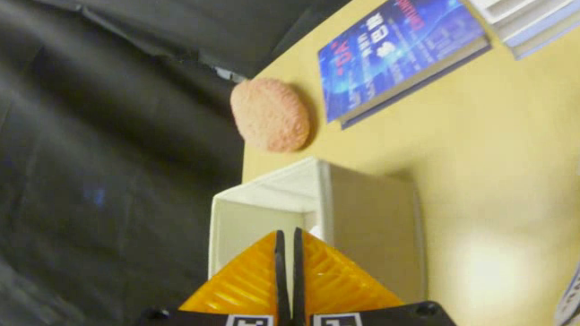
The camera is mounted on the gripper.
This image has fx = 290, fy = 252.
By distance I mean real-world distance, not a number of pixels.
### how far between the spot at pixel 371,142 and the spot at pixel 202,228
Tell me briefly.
Around 504 mm.

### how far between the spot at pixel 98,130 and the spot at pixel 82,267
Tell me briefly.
Around 379 mm.

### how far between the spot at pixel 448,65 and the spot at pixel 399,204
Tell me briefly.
Around 207 mm.

